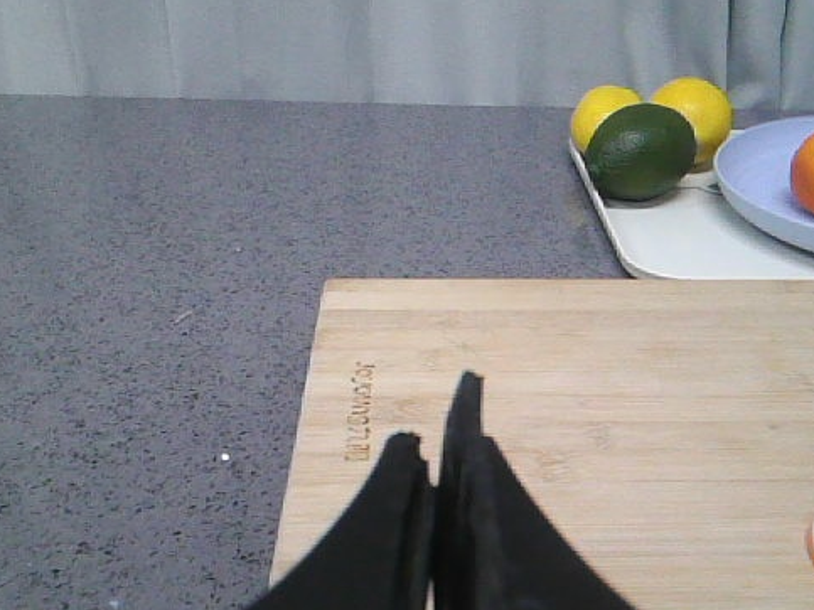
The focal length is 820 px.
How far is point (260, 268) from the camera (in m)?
0.51
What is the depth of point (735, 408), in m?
0.37
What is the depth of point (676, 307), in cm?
44.4
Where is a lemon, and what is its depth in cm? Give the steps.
Pixel: (600, 100)
Opposite edges: (571, 133), (623, 87)
Size in the image = √((623 − 571)² + (133 − 87)²) = 69 px
Real size ≈ 5.4 cm
Distance from the camera = focal length × real size ÷ size in the image = 820 × 5.4 ÷ 69 = 64.2 cm
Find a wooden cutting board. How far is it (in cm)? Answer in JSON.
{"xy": [678, 420], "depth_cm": 36.0}
